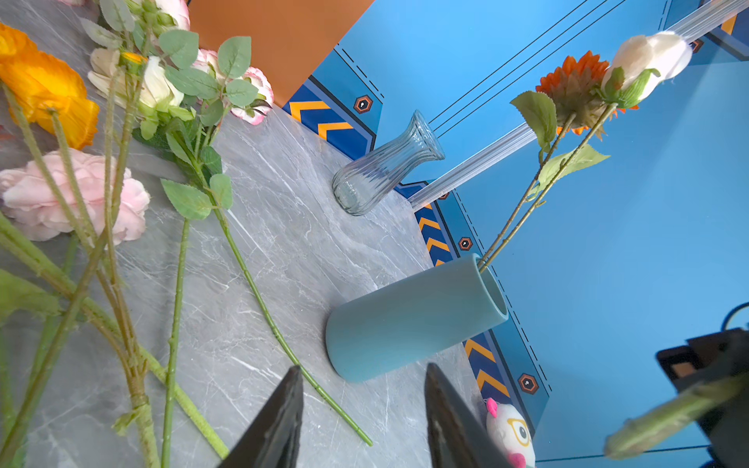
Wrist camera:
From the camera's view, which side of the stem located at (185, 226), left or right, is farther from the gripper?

left

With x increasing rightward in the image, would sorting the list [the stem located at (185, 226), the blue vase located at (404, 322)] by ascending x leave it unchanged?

yes

